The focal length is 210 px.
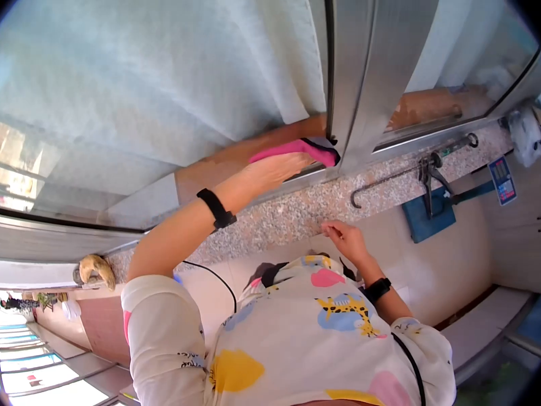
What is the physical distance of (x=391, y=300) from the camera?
0.353 m

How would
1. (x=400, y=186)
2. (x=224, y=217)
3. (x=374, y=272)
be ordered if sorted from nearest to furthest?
(x=224, y=217) < (x=374, y=272) < (x=400, y=186)

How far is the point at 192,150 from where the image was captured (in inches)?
24.75

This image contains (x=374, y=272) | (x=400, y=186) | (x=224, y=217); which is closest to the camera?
(x=224, y=217)

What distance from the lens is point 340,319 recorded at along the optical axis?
0.759ft

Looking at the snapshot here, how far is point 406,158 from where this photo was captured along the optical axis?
0.514 meters

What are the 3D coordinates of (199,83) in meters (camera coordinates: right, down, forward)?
(-0.155, -0.266, 0.387)

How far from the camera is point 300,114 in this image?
1.708 feet

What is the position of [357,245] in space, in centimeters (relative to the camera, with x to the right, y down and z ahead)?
(19.2, 9.3, 42.4)

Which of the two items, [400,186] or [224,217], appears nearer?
[224,217]

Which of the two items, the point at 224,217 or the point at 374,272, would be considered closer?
the point at 224,217

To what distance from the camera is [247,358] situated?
18.5 centimetres

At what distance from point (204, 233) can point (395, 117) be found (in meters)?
0.642

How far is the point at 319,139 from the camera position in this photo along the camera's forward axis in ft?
1.054

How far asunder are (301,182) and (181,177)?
16.04 inches

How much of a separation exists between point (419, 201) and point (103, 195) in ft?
5.628

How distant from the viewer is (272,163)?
1.123ft

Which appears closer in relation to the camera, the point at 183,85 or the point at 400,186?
the point at 183,85

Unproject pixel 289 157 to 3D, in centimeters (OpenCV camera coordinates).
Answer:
(3.1, -7.4, 33.6)

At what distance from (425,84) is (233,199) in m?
0.732

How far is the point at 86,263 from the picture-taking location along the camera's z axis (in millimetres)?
623

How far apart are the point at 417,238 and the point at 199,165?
1357 millimetres

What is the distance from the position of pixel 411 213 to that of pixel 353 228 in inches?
38.88
